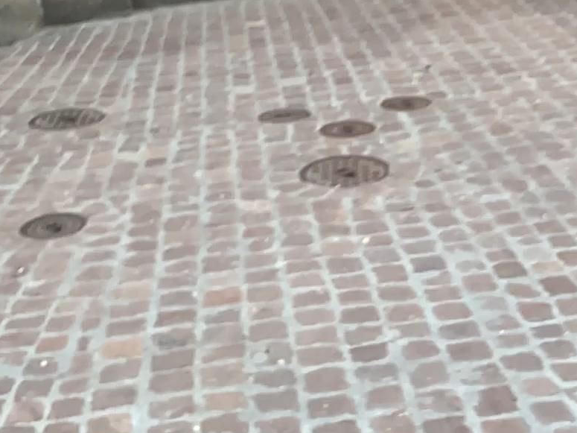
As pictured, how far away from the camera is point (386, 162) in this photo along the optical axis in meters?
3.88

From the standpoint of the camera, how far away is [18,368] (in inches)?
110

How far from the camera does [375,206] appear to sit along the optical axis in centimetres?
352

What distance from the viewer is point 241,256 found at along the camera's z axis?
3.28 m

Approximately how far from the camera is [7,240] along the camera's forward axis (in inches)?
140

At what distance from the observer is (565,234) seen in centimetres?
321

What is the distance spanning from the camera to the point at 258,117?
176 inches

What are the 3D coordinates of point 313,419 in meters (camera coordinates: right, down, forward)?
(0.05, 0.41, 2.46)

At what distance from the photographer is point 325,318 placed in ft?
9.45

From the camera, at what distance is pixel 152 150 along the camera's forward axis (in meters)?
4.23
